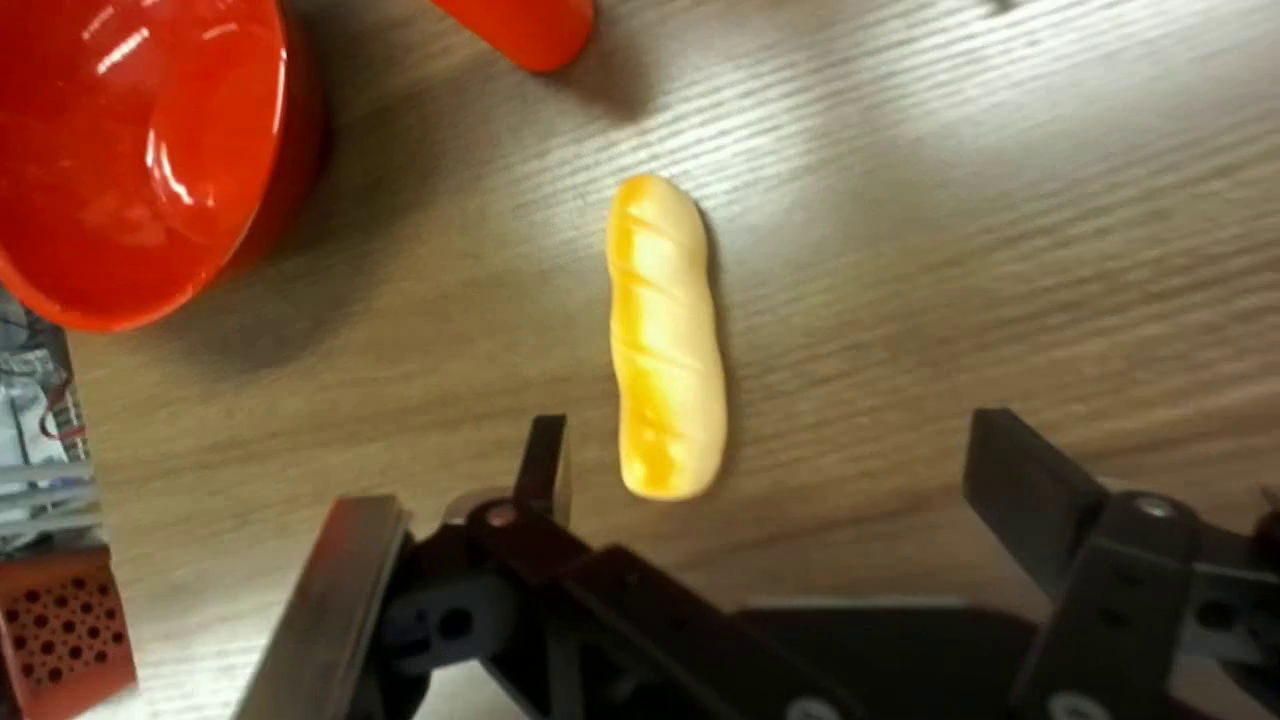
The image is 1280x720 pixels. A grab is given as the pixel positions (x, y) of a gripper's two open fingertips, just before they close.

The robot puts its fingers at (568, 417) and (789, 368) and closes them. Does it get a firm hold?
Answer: Yes

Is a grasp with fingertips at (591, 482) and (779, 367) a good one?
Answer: Yes

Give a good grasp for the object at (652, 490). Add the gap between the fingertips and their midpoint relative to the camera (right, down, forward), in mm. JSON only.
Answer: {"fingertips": [[593, 339], [756, 329]], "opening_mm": 55, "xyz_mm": [9, -9, 239]}

